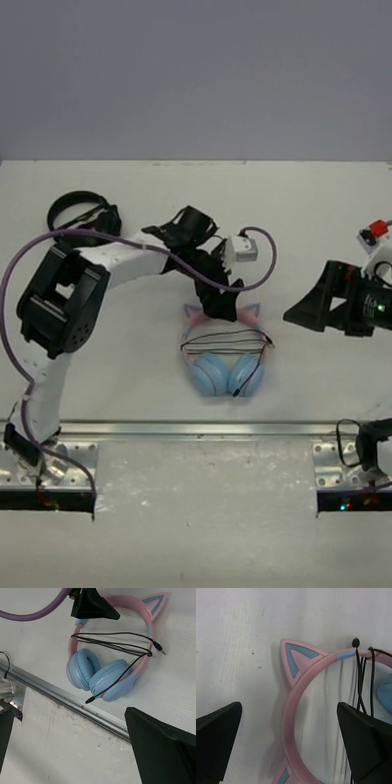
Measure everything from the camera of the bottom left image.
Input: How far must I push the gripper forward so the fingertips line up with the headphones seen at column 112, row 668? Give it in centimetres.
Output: 16.1cm
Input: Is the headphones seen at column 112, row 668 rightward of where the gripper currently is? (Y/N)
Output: Y
